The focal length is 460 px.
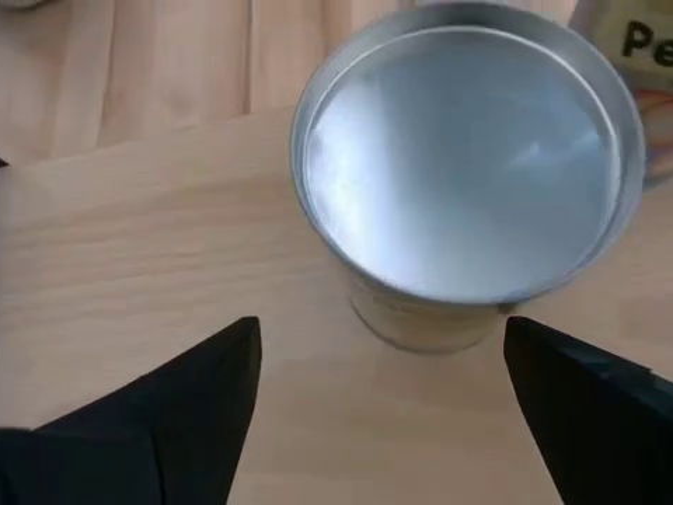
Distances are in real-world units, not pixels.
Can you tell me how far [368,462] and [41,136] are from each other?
420 millimetres

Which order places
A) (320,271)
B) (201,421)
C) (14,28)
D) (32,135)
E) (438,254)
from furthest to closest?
(14,28), (32,135), (320,271), (438,254), (201,421)

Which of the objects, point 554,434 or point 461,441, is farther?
point 461,441

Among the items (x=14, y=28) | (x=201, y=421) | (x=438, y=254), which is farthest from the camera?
(x=14, y=28)

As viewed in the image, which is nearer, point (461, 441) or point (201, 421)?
point (201, 421)

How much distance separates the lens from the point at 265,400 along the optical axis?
0.582ft

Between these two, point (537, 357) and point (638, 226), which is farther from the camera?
point (638, 226)

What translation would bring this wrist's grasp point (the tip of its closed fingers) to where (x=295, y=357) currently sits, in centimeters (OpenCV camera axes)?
(-2.9, 2.2, 7.3)

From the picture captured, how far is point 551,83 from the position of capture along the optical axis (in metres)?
0.103

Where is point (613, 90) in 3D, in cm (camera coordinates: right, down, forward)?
(6.1, -3.6, 9.9)

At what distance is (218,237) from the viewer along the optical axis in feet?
0.662

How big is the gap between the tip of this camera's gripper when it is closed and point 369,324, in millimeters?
74

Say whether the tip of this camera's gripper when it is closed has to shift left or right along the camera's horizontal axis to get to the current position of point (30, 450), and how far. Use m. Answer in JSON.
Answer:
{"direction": "left", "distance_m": 0.039}

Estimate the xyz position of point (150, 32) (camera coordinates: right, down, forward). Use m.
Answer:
(-0.178, -0.210, 0.440)

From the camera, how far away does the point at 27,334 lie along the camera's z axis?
7.79 inches

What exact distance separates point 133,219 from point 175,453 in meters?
0.167

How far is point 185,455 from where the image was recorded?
0.220 feet

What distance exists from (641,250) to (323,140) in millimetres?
148

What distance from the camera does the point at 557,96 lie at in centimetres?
10.2

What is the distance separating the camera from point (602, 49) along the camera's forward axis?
134 millimetres

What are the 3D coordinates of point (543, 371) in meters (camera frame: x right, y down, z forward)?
(0.041, 0.024, 0.089)

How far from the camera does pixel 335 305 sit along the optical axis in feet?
0.610

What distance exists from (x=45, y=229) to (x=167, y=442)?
0.193 meters

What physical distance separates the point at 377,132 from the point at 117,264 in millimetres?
150

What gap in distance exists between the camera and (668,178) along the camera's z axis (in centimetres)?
18.0

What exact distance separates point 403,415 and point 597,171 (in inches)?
4.42

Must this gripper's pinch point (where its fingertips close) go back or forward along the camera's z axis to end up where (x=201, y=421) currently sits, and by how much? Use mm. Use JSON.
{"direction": "back", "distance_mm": 37}
